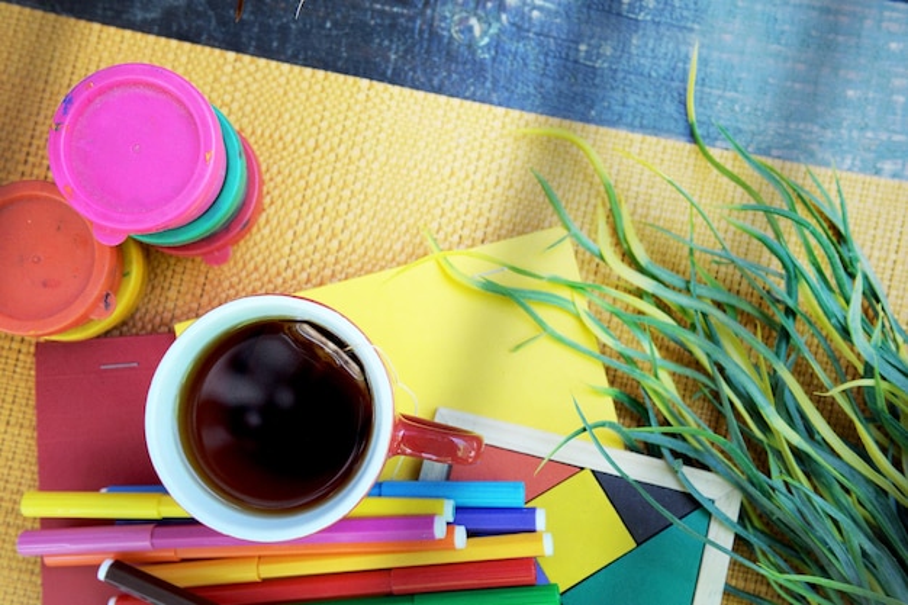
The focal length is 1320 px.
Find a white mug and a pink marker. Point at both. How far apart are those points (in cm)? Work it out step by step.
White mug: pixel (224, 431), depth ≈ 39.9 cm
Pink marker: pixel (213, 538), depth ≈ 45.3 cm
Difference across the image ≈ 4.4 cm
Depth difference = 45.3 - 39.9 = 5.4 cm
Total distance = sqrt(difference across the image^2 + depth difference^2) = sqrt(4.4^2 + 5.4^2) = 7.0 cm
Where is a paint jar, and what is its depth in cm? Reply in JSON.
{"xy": [137, 151], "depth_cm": 44.7}
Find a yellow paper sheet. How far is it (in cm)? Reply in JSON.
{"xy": [473, 341], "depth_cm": 48.5}
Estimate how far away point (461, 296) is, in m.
0.487
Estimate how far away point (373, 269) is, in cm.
49.1
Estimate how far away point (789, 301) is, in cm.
46.9
